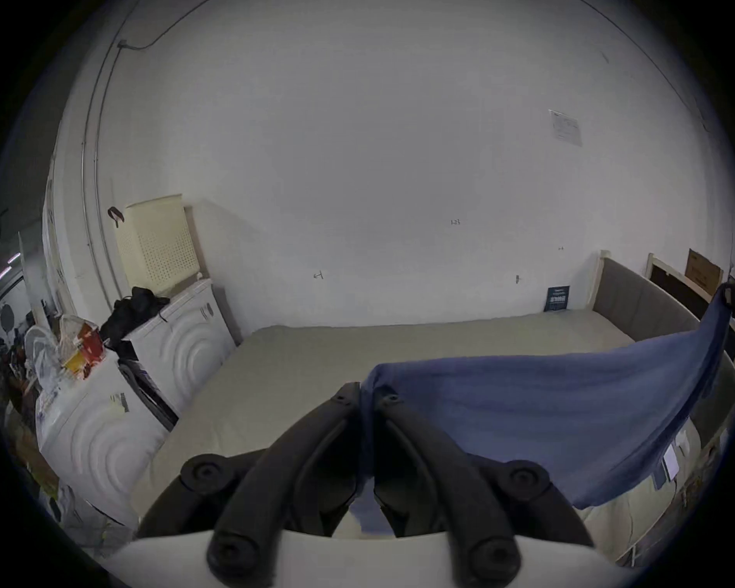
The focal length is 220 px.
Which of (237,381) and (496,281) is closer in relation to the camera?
(237,381)

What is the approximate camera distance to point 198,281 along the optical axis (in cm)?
93.5

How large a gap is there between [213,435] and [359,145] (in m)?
1.200

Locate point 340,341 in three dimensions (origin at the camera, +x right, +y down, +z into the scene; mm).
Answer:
(-120, 213, 968)

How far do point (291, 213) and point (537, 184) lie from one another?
113.1 centimetres

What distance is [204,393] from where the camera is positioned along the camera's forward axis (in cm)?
68.5

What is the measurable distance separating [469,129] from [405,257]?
2.067ft

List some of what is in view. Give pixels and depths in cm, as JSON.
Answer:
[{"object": "bed", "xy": [300, 371], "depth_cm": 80.4}]

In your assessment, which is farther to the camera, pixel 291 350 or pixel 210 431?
pixel 291 350

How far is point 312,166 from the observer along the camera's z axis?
0.809m

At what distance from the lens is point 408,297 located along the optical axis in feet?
3.313

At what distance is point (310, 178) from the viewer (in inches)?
32.78

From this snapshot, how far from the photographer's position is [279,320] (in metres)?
1.152

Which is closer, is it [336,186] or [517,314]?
[336,186]

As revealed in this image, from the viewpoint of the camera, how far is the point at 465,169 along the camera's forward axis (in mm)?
749

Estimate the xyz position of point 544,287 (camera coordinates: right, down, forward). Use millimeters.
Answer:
(923, -33, 906)

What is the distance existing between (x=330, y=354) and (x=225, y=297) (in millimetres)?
772

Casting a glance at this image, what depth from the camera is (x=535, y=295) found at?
36.57 inches
